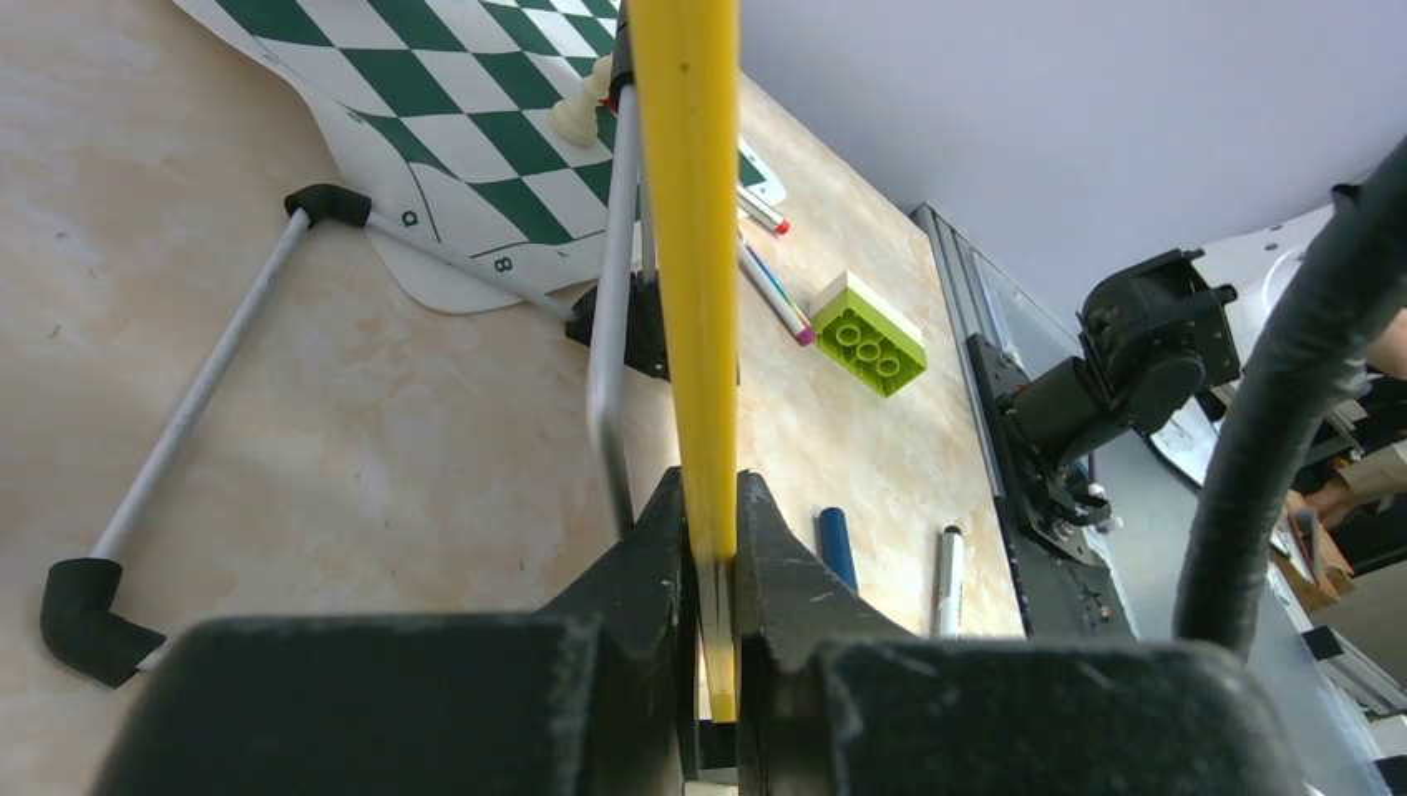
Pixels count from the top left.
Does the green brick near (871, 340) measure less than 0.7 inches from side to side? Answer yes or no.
no
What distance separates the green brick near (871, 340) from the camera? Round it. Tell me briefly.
Roughly 16 inches.
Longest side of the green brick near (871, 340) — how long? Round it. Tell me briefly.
It's about 3 inches long.
